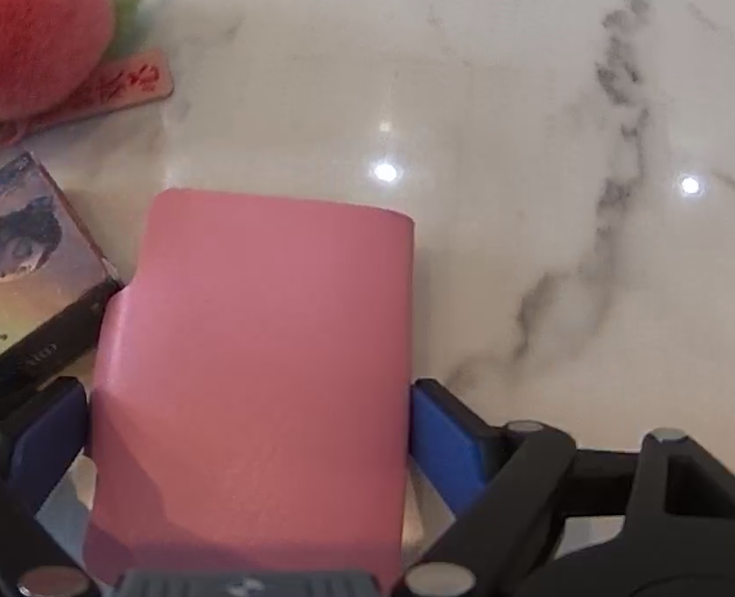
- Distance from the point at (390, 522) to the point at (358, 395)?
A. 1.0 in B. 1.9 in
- A. 1.0 in
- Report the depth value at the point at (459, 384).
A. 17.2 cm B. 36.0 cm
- A. 17.2 cm
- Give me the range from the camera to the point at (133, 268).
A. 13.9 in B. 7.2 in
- B. 7.2 in
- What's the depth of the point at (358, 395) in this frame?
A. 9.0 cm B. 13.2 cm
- B. 13.2 cm
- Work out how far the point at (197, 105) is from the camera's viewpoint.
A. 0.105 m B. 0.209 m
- B. 0.209 m
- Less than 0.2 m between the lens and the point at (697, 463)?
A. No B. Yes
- B. Yes
